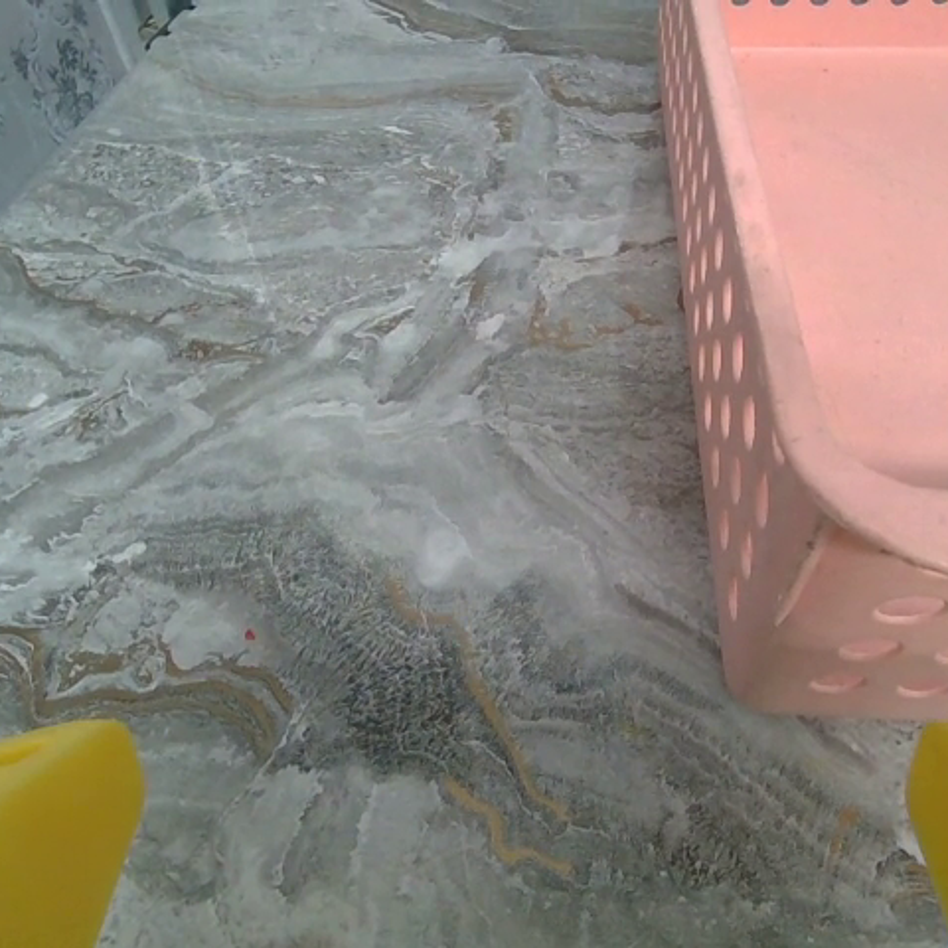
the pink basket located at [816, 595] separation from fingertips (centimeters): 4.5
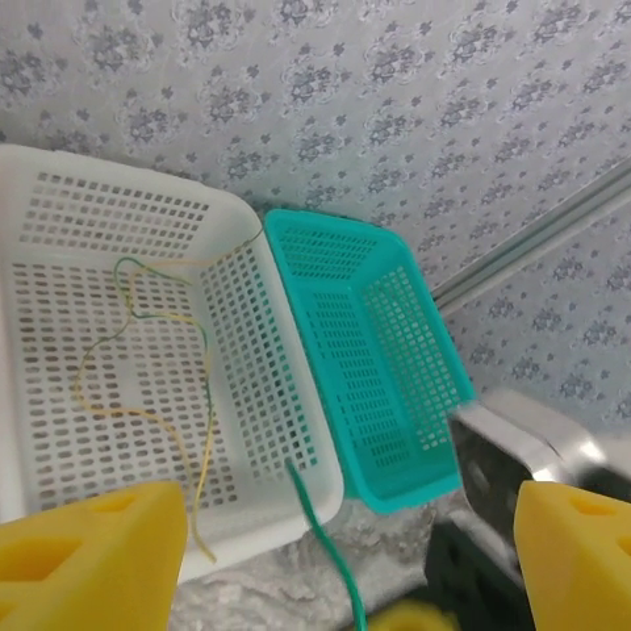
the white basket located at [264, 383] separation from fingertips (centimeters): 43.5
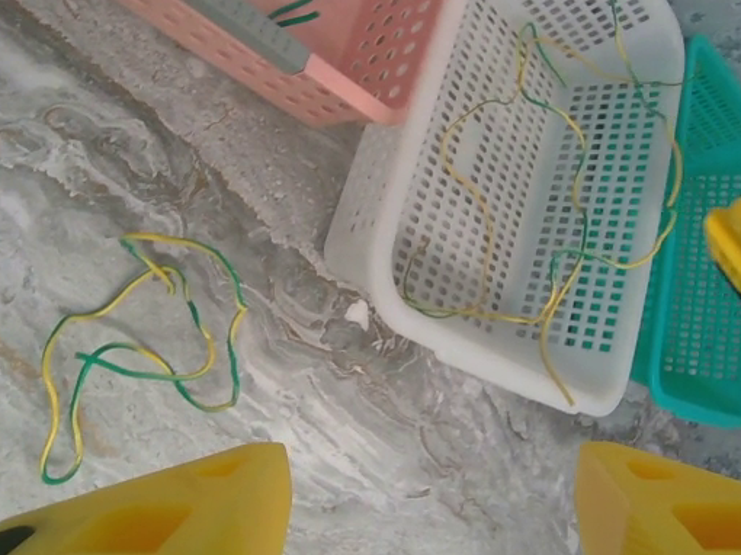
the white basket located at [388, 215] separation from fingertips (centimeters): 19.1
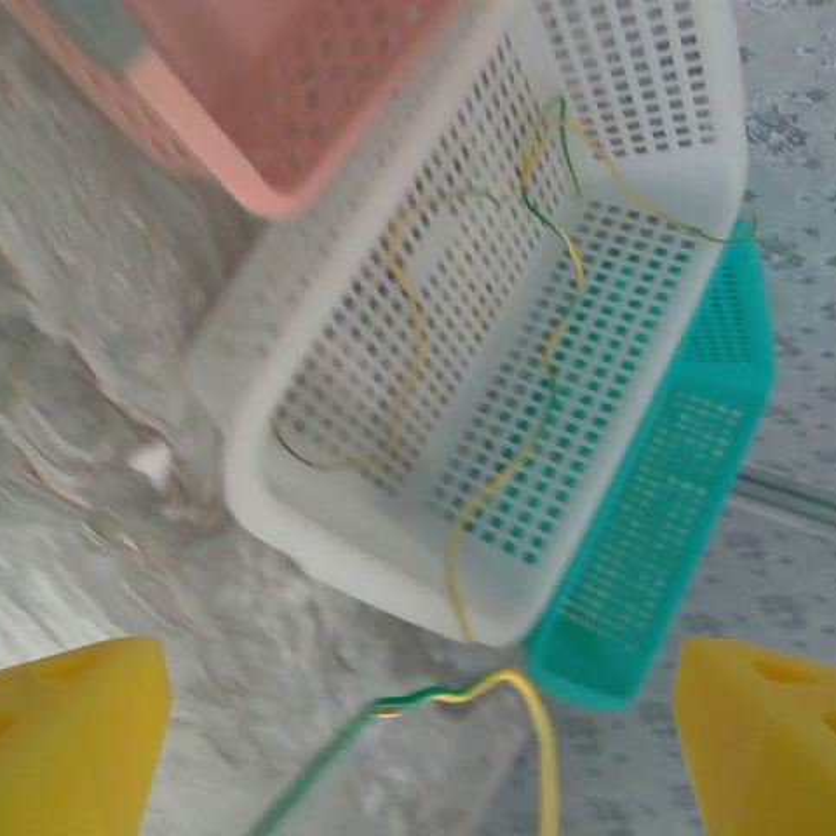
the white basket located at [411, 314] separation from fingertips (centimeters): 31.4
